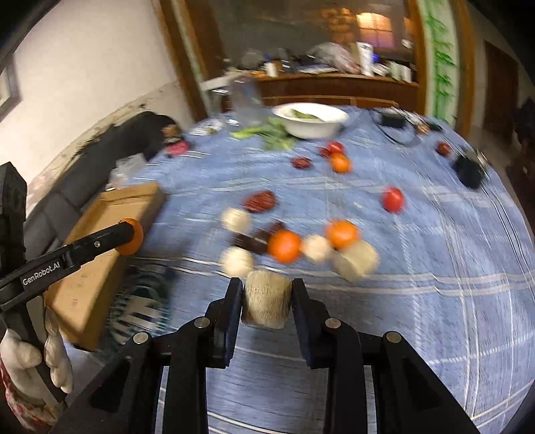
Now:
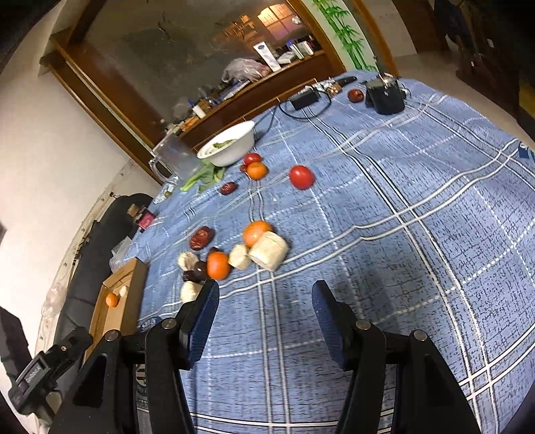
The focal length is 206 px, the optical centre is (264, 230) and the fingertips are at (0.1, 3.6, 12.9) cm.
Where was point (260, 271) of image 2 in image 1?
[335, 276]
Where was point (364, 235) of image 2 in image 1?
[437, 287]
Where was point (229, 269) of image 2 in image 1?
[296, 256]
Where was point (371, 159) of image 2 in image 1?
[452, 221]
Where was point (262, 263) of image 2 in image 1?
[351, 272]
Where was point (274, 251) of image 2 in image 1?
[365, 265]
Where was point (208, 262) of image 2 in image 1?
[277, 238]
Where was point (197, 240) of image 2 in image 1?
[258, 203]
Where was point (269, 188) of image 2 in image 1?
[350, 188]
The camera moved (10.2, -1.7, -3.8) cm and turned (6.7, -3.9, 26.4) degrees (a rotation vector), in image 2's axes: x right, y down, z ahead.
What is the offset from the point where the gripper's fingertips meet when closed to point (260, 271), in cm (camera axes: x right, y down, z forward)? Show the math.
In image 1: (335, 276)
Lens distortion: small
With the camera's turn undone = (335, 276) rotated by (-6.7, 3.9, -26.4) degrees = (372, 261)
Shift in x = 372 - 260 = 112 px
Pixels from centre = 372 - 264 = 108 px
Depth = (focal length × move right - pixels from centre × move ahead) / shift = (206 × 10.2 - 108 × (-3.8)) / 112 = (2101.2 - (-410.4)) / 112 = 2511.6 / 112 = 22.4 cm
Right of the camera = (x - centre x) × depth / focal length = (260 - 264) × 22.4 / 206 = -0.4 cm
Down from the camera = (y - centre y) × depth / focal length = (271 - 230) × 22.4 / 206 = 4.5 cm
From the fingertips = (right, down, depth) - fingertips = (-0.4, 4.5, 22.4) - (0.1, 3.6, 12.9) = (-0.5, 0.9, 9.5) cm
Between the fingers? no
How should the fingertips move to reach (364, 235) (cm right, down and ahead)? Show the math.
In image 1: (437, 287)
Lens distortion: too large to triangulate
Depth by eye ≈ 17.2 cm
Right of the camera ≈ 9.1 cm
Down from the camera ≈ 0.5 cm
From the fingertips = (right, down, depth) - fingertips = (9.1, 0.5, 17.2) - (0.1, 3.6, 12.9) = (9.0, -3.1, 4.3) cm
Between the fingers? no
